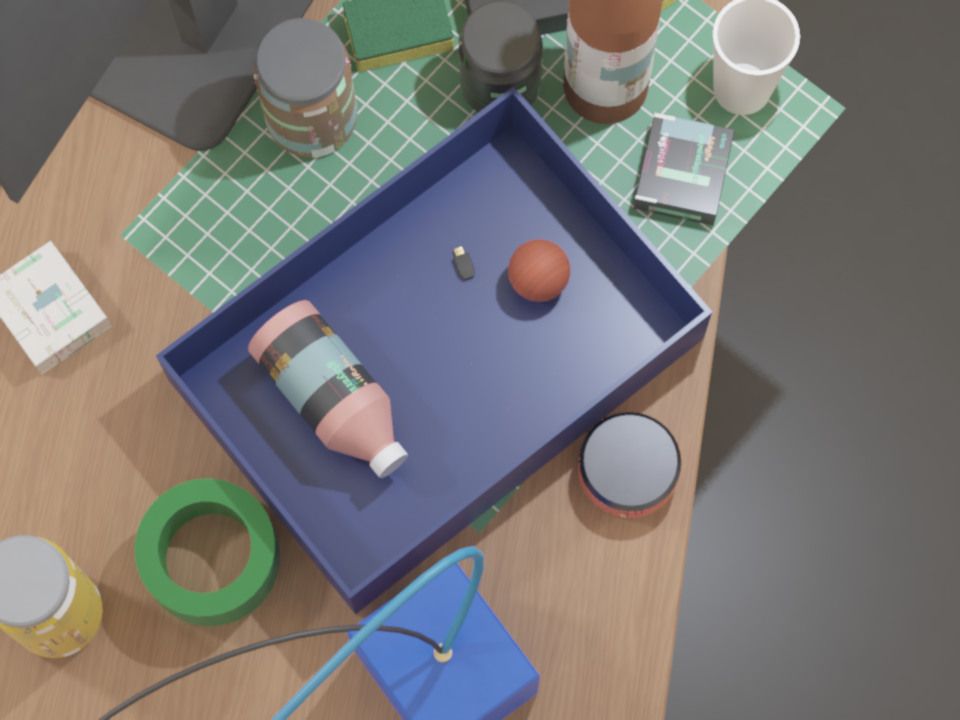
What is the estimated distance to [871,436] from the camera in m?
2.588

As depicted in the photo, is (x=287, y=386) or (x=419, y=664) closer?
(x=419, y=664)

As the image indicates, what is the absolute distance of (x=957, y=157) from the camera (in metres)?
2.688

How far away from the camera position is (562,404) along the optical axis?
186.7 cm

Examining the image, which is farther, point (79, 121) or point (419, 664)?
point (79, 121)

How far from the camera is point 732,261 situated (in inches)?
104.39

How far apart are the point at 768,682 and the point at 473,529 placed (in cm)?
77.9

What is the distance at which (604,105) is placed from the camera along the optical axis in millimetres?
1903

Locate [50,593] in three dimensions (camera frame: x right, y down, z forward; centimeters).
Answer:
(-32.8, 17.8, 167.8)

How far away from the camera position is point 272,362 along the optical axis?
71.80 inches

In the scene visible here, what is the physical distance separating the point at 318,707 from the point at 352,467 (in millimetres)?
203

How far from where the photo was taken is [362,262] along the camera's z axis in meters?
1.905

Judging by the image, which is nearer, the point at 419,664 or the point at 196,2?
the point at 419,664

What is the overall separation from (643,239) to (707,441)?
791 mm

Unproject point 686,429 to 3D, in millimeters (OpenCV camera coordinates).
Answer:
(175, 59, 1863)

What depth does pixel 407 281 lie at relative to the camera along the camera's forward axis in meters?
1.900

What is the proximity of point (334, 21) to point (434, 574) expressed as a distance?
0.626 metres

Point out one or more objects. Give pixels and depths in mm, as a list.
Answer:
- sponge (396,30): 1938 mm
- jar (46,598): 1677 mm
